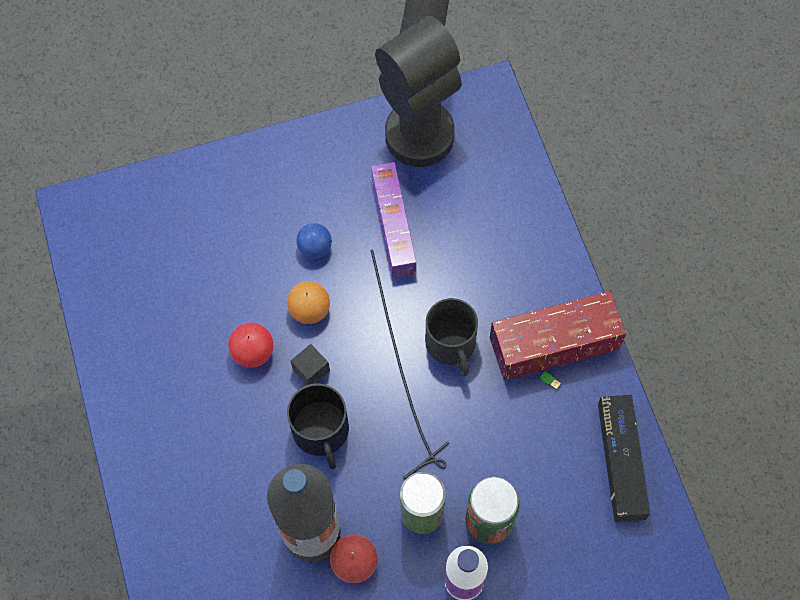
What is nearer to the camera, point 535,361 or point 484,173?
point 535,361

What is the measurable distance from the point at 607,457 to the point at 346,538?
421 mm

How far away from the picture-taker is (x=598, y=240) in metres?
3.01

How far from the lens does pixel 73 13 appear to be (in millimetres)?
3273

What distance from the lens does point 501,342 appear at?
6.563 feet

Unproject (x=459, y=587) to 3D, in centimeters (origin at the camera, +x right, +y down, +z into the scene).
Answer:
(8.5, 40.9, 182.7)

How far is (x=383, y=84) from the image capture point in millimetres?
2057

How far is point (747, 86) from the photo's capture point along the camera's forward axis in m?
3.17

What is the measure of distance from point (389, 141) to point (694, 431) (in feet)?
3.55

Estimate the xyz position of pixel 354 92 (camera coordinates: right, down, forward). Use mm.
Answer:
(-112, -513, 3174)

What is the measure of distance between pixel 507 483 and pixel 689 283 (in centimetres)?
126.7

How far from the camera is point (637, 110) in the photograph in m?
3.15

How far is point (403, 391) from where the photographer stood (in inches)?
80.44

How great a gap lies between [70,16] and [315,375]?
1663 millimetres

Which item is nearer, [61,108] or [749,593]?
[749,593]

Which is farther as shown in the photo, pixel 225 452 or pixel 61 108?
pixel 61 108

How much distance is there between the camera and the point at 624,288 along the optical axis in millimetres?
2962

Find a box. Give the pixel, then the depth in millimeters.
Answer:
[557,335], 2004 millimeters
